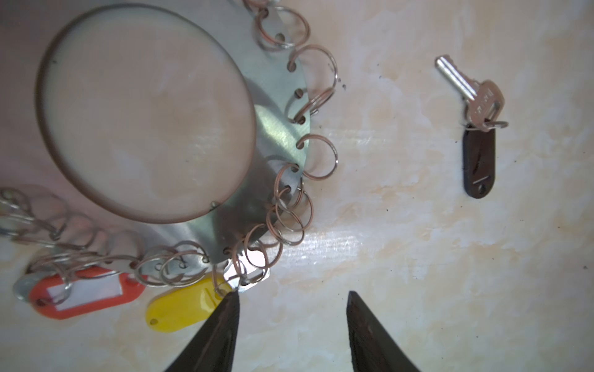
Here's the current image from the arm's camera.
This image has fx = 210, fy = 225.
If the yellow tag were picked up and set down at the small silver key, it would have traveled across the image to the right.
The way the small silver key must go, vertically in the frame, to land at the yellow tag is down.
